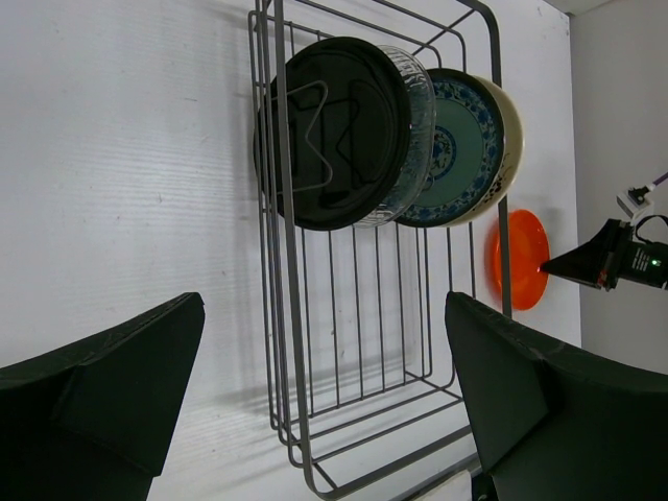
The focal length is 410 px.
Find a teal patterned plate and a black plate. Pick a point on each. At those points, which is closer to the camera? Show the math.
Teal patterned plate: pixel (467, 156), depth: about 38.1 cm
Black plate: pixel (360, 130), depth: about 30.9 cm
Comparison: 30.9 < 38.1
Answer: black plate
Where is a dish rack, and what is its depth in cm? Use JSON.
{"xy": [353, 287], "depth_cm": 43.8}
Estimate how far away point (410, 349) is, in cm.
48.8
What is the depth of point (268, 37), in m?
0.38
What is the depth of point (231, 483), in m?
0.36
